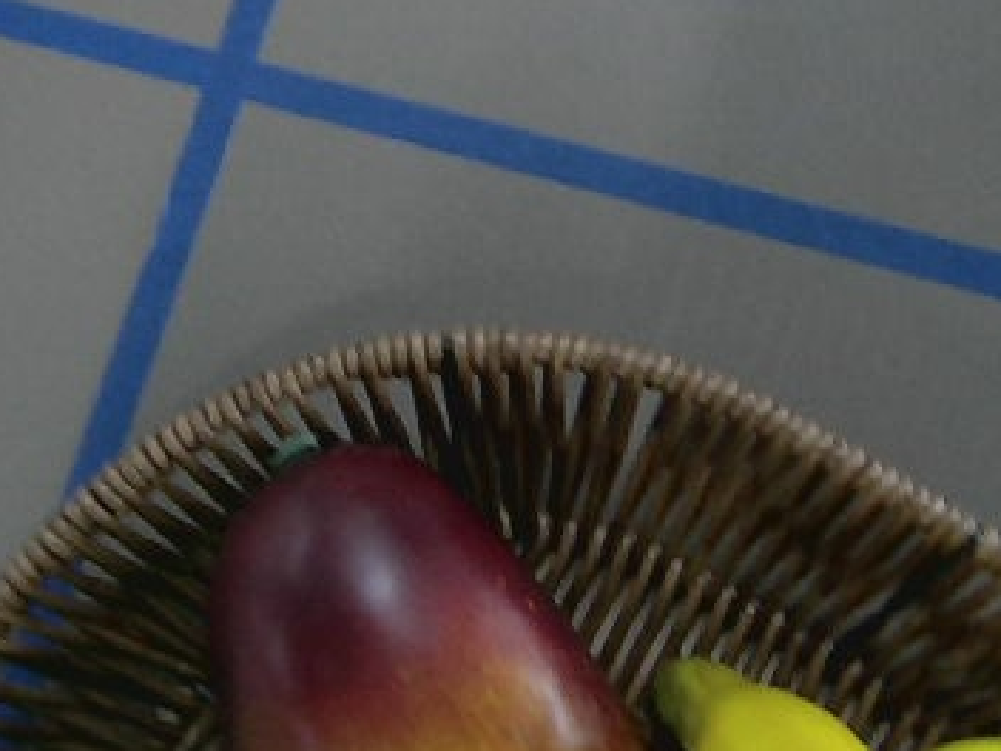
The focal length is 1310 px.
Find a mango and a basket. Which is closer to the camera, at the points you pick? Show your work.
Mango: pixel (433, 741), depth ≈ 20.8 cm
Basket: pixel (686, 516), depth ≈ 24.8 cm
Compare the depths: 20.8 < 24.8
Closer to the camera: mango
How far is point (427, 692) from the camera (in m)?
0.209
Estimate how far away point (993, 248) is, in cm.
27.7
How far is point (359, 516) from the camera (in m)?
0.220
